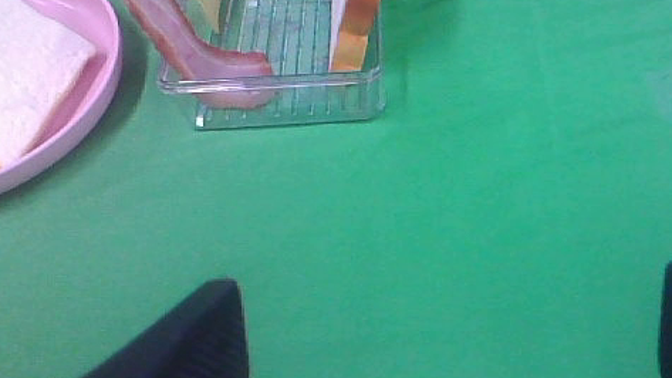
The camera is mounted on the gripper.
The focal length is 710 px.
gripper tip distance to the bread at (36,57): 0.438 meters
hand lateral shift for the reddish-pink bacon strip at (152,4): 0.164 meters to the left
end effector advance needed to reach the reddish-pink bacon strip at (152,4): 0.323 meters
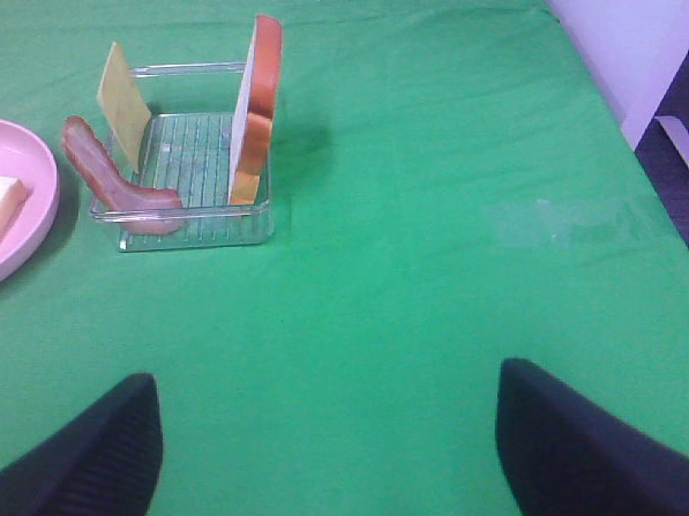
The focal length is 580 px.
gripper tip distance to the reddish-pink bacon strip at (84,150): 0.362 meters
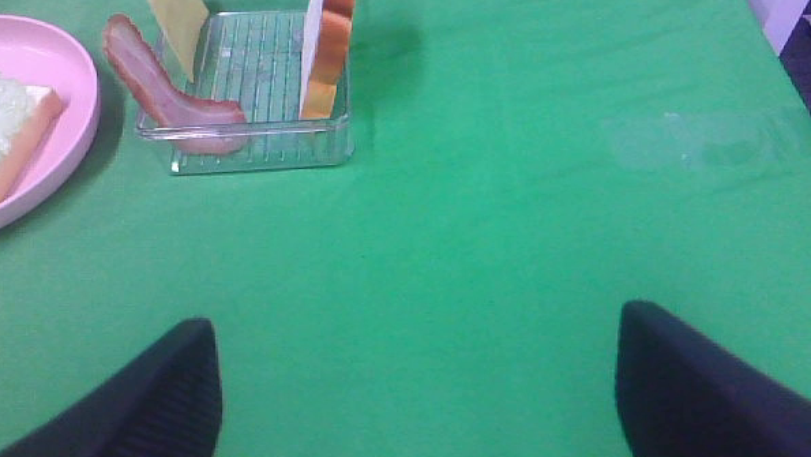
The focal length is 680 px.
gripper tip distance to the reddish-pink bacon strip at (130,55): 0.362 meters
